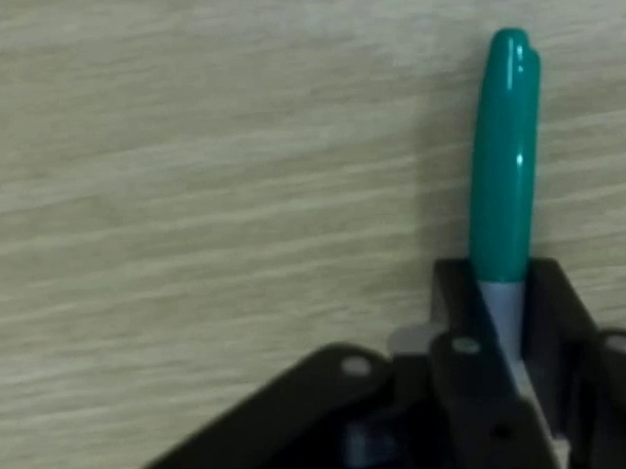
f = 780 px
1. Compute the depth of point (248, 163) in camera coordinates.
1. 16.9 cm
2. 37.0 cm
1. 16.9 cm
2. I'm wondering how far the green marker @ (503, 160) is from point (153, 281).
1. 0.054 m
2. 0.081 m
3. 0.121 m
2. 0.081 m
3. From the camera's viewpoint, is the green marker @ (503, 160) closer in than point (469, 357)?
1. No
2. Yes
1. No
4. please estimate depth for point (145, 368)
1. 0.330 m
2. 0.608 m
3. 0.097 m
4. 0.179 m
4. 0.179 m
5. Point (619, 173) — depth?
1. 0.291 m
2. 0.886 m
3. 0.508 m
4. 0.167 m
4. 0.167 m
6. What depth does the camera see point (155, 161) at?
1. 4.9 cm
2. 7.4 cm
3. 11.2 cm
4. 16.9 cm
4. 16.9 cm
